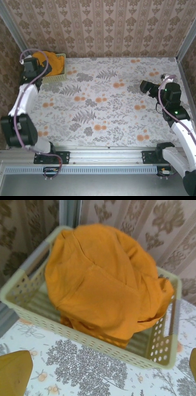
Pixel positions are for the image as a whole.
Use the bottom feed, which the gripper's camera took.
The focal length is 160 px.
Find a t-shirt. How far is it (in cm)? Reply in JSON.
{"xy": [102, 281], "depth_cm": 27.9}
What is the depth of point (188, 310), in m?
0.424
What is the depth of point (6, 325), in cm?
29.9
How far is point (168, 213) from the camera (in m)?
0.323
